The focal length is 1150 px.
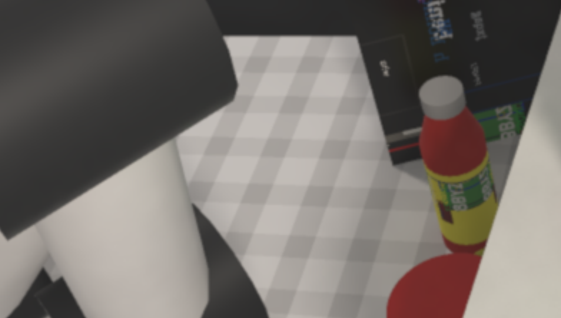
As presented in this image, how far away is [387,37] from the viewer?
2.829ft

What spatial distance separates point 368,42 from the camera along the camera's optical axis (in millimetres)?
864

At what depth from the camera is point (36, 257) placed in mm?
661

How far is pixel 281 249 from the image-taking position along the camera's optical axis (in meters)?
0.92

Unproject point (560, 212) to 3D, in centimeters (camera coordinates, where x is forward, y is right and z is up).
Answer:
(54.5, 13.4, -2.6)

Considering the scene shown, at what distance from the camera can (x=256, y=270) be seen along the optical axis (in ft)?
2.99

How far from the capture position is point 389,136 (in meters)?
0.93

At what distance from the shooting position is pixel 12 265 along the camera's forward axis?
655 mm

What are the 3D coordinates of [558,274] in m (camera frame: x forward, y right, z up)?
(0.520, 0.127, -0.053)

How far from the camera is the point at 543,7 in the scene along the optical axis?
853 mm

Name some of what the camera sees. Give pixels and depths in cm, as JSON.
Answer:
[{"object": "bottle", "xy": [457, 166], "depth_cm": 79.5}]
